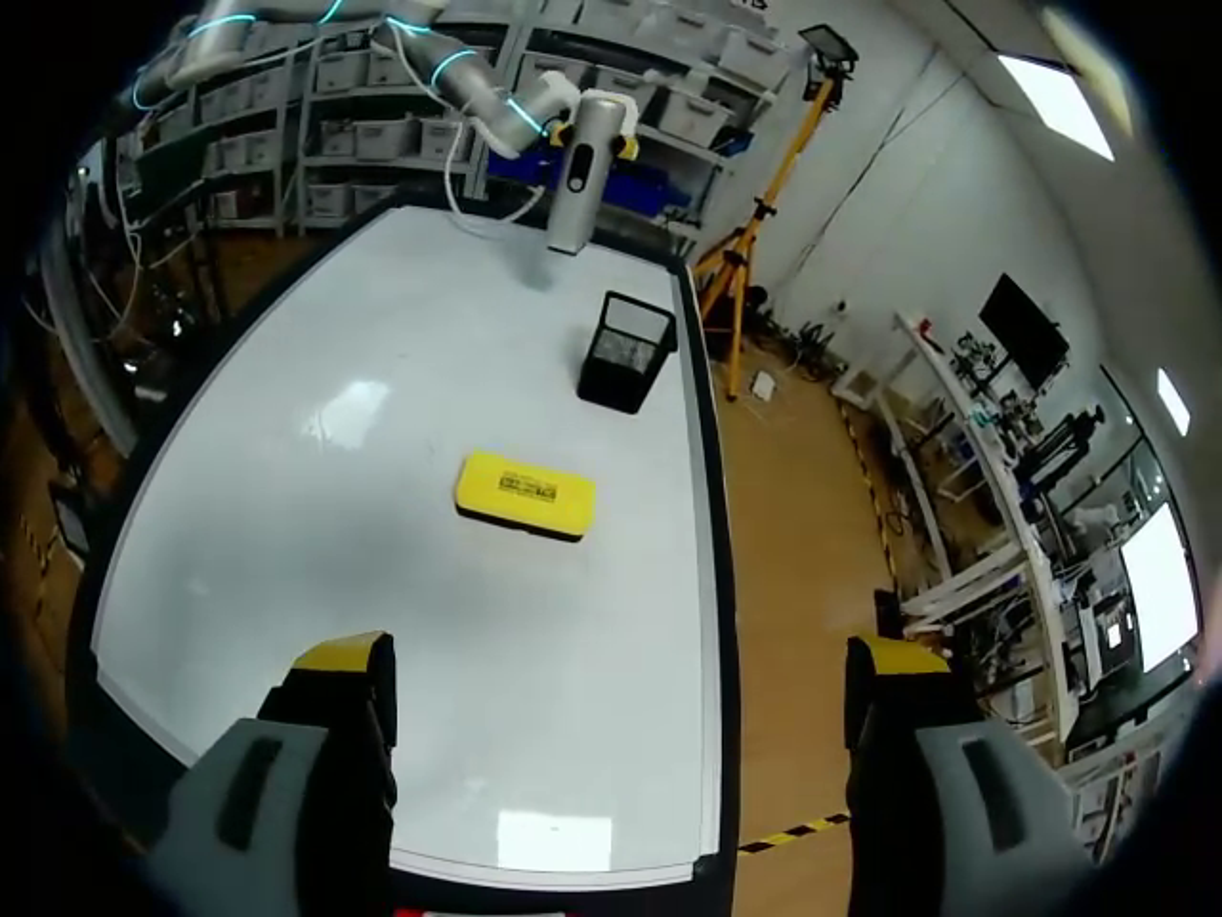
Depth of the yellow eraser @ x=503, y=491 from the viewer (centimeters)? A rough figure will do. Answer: 30 centimeters.
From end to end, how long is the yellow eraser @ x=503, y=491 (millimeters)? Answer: Around 111 millimeters, longest side.
